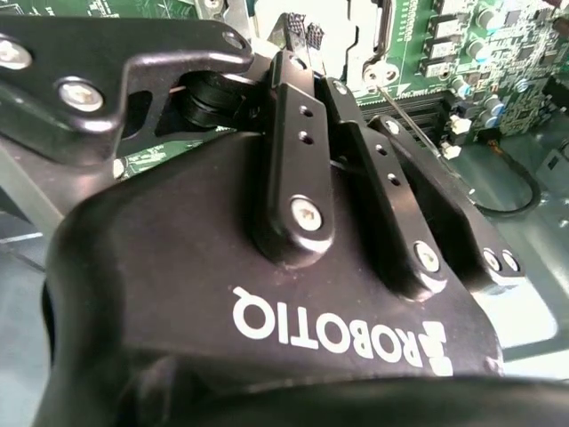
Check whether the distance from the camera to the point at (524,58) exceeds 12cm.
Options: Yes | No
Yes
